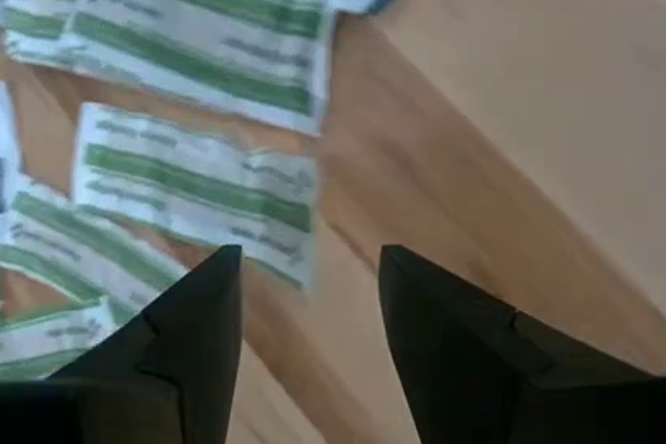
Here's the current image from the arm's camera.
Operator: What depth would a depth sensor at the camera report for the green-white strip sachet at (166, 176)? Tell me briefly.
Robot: Around 0.159m.
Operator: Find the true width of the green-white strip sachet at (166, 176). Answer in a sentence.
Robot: I'd put it at 0.033m.
